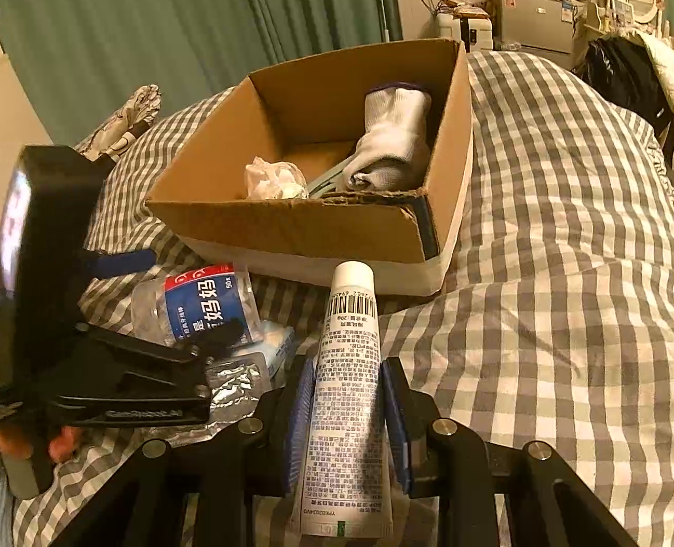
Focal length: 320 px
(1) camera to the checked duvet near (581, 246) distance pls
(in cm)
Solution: 15.3 centimetres
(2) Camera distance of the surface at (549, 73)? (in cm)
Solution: 20.2 centimetres
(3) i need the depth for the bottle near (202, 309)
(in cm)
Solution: 18.4 centimetres
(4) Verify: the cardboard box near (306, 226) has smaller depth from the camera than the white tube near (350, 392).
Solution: no
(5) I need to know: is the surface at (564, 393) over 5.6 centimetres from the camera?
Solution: yes
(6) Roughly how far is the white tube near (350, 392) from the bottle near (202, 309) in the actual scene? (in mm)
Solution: 121 millimetres
